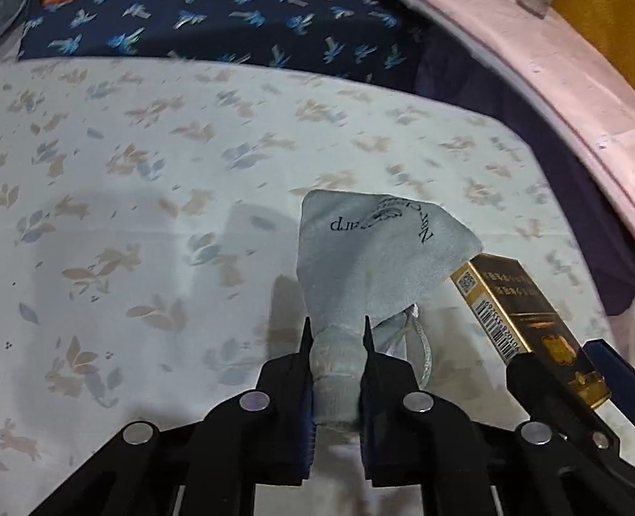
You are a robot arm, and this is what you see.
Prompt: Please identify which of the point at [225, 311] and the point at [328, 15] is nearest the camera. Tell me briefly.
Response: The point at [225, 311] is closest.

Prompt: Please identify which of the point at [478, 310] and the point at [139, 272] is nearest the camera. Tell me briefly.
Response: The point at [478, 310] is closest.

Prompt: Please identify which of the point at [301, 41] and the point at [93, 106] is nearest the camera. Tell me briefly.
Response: The point at [93, 106] is closest.

